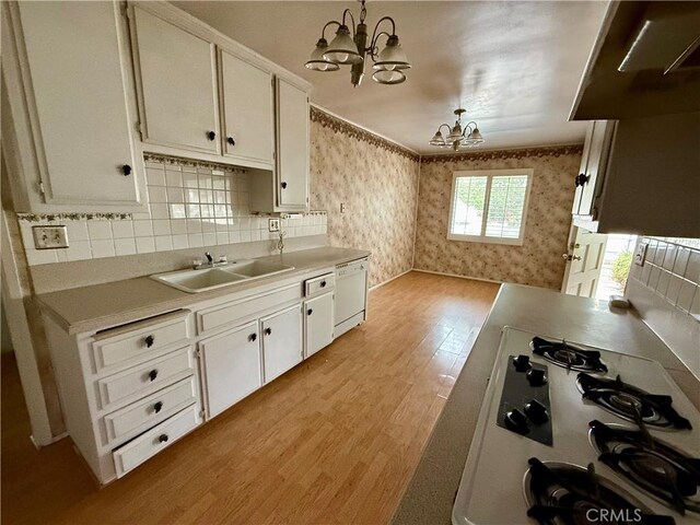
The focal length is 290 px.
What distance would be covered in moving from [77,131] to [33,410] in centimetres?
149

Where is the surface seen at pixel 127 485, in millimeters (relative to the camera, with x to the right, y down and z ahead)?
(-1081, 1081, 1401)

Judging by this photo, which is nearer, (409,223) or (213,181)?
(213,181)

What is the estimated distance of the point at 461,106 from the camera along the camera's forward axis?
2.82m

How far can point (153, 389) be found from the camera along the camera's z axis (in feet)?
4.66

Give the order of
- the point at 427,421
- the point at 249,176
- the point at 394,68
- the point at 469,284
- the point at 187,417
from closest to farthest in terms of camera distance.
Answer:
the point at 394,68
the point at 187,417
the point at 427,421
the point at 249,176
the point at 469,284

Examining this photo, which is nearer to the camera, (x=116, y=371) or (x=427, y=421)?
(x=116, y=371)

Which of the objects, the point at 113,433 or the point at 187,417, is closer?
the point at 113,433

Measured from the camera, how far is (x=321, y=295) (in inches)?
96.9

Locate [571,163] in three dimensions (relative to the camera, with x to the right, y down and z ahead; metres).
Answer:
(3.33, -1.49, 4.34)

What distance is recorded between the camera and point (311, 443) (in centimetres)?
169

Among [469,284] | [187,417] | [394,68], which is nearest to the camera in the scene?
[394,68]

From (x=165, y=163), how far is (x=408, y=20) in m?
1.67

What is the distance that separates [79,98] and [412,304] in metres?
3.69

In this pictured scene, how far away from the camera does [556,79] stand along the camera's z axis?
2.18 m

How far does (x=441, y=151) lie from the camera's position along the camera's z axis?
204 inches

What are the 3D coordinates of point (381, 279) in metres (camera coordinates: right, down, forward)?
(0.52, 0.28, 4.83)

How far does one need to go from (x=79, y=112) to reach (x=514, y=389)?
6.53 feet

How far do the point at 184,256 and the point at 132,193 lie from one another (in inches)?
25.0

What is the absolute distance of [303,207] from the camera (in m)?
2.50

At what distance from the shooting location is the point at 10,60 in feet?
3.64

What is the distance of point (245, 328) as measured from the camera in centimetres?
184

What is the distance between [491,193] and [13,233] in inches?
219
